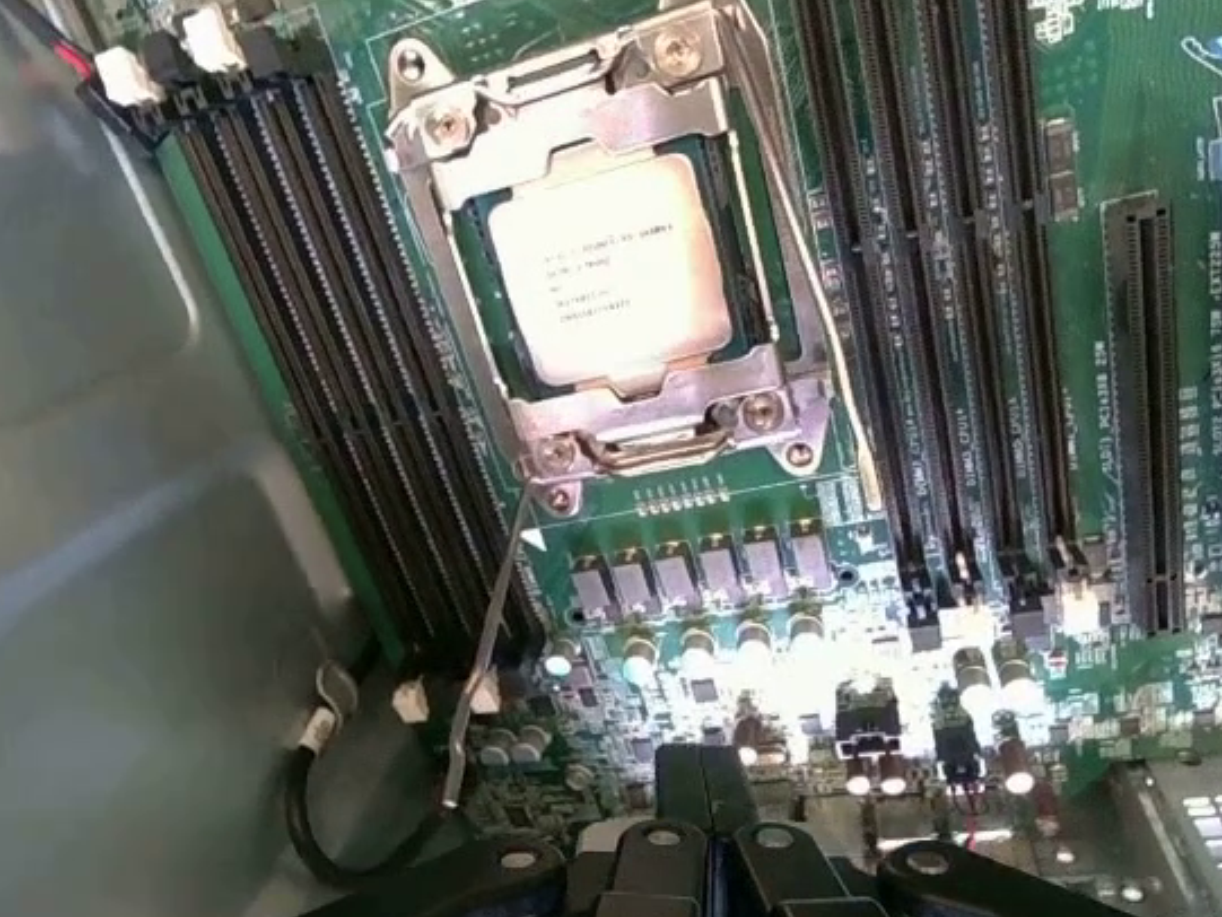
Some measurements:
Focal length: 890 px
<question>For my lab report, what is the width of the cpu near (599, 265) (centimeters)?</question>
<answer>My estimate is 4.4 centimeters.</answer>
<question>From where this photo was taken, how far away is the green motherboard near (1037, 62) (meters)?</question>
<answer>0.155 meters, roughly.</answer>
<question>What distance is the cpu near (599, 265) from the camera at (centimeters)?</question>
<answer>I'd estimate 17.7 centimeters.</answer>
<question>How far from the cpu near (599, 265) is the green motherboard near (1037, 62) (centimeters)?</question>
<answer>About 8.6 centimeters.</answer>
